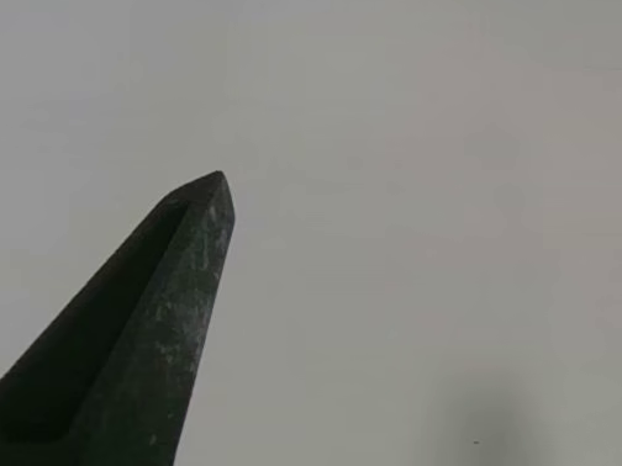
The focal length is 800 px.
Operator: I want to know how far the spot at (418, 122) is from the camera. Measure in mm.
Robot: approximately 282 mm
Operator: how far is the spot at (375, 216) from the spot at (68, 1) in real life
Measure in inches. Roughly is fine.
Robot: approximately 7 in
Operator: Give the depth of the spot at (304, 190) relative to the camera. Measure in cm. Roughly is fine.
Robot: approximately 26 cm
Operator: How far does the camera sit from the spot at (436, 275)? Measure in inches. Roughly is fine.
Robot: approximately 9 in
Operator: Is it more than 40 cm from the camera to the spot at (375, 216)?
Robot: no
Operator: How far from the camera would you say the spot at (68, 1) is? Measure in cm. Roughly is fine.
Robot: approximately 35 cm
